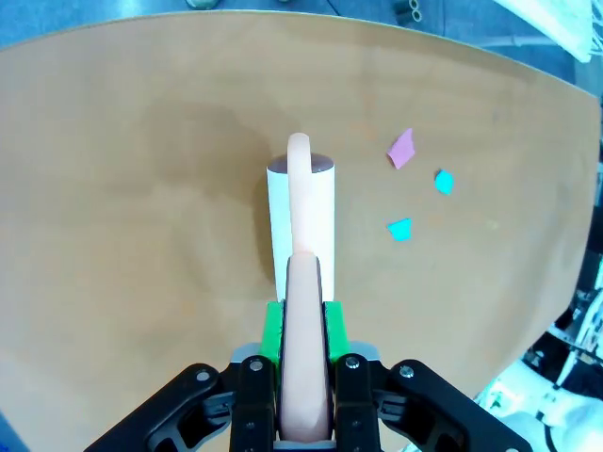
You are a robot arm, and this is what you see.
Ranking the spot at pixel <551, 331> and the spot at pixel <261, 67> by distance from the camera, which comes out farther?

The spot at pixel <551, 331>.

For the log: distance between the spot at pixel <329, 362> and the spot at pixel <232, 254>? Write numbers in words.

Fifteen centimetres.

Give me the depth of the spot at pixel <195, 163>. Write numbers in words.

Twenty-one centimetres.

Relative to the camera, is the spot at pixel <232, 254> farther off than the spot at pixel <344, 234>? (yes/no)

No.

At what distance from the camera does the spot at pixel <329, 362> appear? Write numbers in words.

Eleven centimetres.

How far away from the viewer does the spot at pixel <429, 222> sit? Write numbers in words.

Thirty-three centimetres.

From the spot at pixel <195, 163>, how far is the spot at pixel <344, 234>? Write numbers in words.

Fourteen centimetres.

